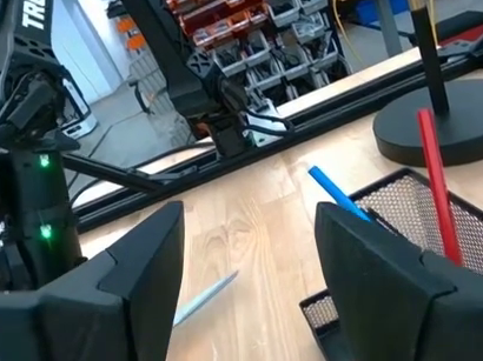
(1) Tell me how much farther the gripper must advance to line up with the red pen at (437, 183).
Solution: 9.6 centimeters.
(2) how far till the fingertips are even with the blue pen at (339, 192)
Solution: 11.6 centimeters.
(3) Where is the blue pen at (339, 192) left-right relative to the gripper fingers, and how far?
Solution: Right by 6.9 centimeters.
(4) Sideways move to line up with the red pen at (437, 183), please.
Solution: Right by 11.6 centimeters.
